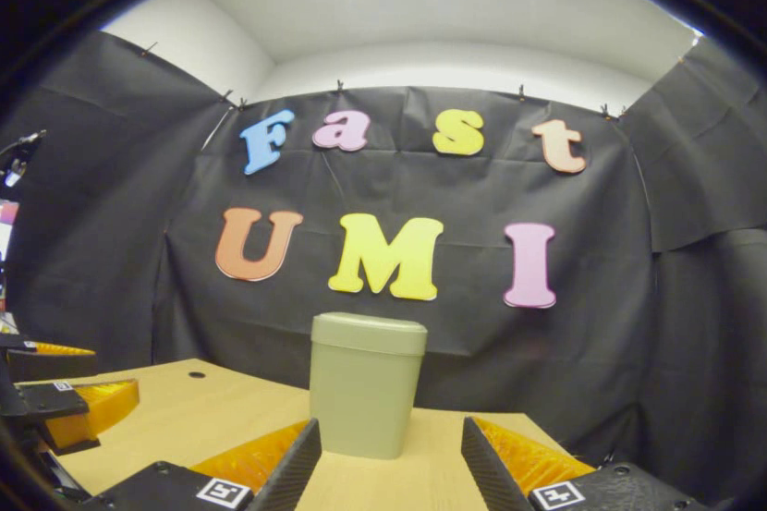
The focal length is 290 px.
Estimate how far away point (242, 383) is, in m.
0.759
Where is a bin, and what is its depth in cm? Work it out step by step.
Position in the image: (363, 384)
Edge pixels: (309, 379), (415, 393)
Span in the image = √((415 − 309)² + (393 − 379)²) = 107 px
Actual span ≈ 18.5 cm
Depth = focal length × actual span ÷ span in the image = 290 × 18.5 ÷ 107 = 50.1 cm
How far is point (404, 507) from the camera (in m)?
0.336
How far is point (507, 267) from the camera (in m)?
0.839
